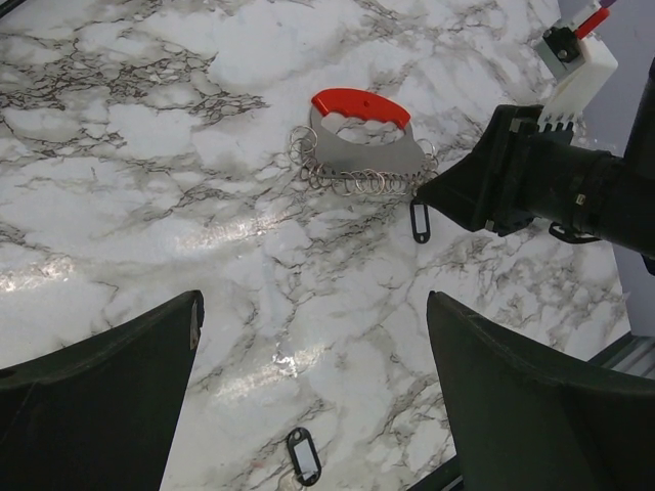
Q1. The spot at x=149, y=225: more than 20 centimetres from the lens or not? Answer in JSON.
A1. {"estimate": true}

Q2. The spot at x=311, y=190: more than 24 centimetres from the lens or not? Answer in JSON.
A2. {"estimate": true}

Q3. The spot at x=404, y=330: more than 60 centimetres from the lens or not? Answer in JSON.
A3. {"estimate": false}

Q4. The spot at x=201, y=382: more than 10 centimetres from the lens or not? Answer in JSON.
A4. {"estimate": true}

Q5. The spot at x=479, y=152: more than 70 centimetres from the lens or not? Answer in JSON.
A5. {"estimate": false}

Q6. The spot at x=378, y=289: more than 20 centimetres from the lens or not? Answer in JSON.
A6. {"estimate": true}

